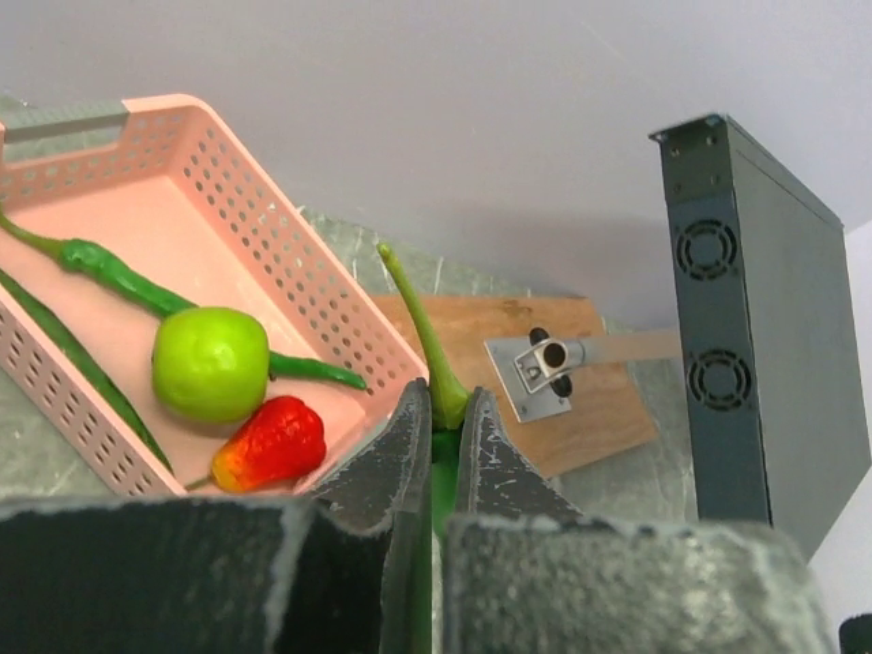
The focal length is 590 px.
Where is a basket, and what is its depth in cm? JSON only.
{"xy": [165, 194], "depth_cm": 48.6}
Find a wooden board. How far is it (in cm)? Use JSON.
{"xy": [571, 439], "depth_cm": 67.6}
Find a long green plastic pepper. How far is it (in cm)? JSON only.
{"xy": [82, 255], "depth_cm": 39.8}
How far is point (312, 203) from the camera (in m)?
0.595
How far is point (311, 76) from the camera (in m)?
0.470
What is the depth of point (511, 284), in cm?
77.8
